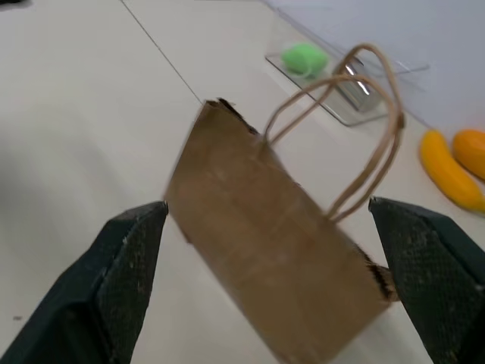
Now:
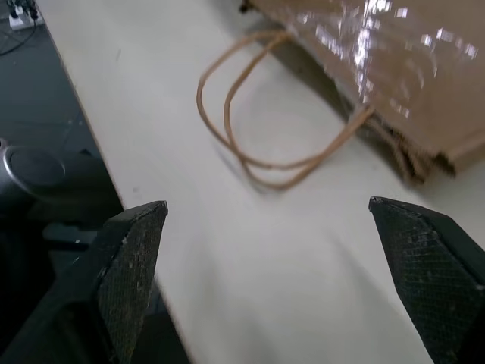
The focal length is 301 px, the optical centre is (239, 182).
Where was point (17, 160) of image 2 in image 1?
out of view
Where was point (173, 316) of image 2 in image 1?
out of view
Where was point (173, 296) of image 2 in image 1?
out of view
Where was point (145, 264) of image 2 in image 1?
on the gripper
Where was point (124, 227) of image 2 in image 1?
on the gripper
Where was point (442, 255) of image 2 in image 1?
on the gripper
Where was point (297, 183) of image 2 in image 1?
out of view
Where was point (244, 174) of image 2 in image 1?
out of view
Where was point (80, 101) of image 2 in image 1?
out of view
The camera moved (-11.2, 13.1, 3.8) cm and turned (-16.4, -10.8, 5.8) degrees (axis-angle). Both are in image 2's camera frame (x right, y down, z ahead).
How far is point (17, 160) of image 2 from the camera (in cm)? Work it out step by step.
In image 1: out of view, so can't triangulate
Estimated depth ≈ 32.5 cm
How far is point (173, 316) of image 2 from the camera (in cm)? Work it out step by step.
In image 1: out of view, so can't triangulate
Estimated depth ≈ 15.5 cm
